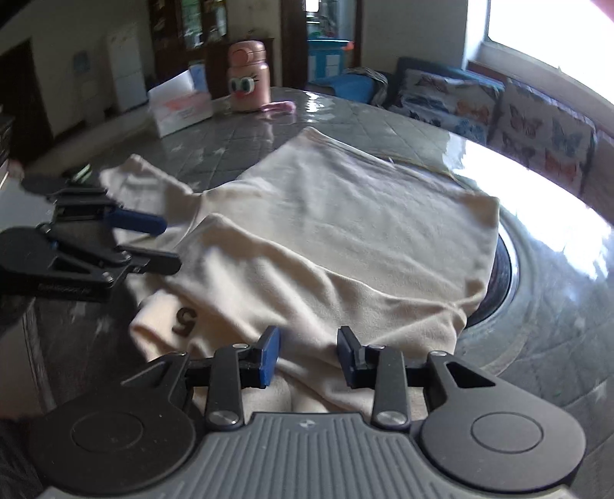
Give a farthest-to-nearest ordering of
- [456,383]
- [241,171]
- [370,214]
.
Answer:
[241,171]
[370,214]
[456,383]

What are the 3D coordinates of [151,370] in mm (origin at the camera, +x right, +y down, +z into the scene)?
(-47, 31, 72)

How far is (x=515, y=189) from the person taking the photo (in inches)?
13.29

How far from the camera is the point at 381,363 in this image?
0.271ft

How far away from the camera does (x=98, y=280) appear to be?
0.442ft

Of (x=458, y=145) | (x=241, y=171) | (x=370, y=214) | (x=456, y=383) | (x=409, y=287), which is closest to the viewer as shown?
(x=456, y=383)

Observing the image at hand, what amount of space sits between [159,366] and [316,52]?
3.600m

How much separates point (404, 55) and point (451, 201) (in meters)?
1.940

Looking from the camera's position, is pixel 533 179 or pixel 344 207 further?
pixel 533 179

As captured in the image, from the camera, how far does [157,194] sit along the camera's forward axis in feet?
0.970

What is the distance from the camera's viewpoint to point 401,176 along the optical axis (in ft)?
1.091

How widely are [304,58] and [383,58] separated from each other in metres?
1.059

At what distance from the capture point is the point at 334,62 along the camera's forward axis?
115.44 inches

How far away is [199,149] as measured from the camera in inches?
15.61

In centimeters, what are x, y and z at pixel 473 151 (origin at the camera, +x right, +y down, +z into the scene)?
(29.6, -20.3, 41.8)

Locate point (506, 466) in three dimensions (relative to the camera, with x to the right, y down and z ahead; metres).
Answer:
(0.038, 0.038, 0.034)

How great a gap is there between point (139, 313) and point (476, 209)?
0.345 m

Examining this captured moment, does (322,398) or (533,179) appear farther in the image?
(533,179)

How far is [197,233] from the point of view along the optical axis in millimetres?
229

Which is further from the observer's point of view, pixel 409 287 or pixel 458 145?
pixel 458 145

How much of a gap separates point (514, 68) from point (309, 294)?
258.9 cm

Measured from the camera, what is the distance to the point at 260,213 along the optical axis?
0.277m

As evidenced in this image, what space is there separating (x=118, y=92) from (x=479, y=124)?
4.557 meters
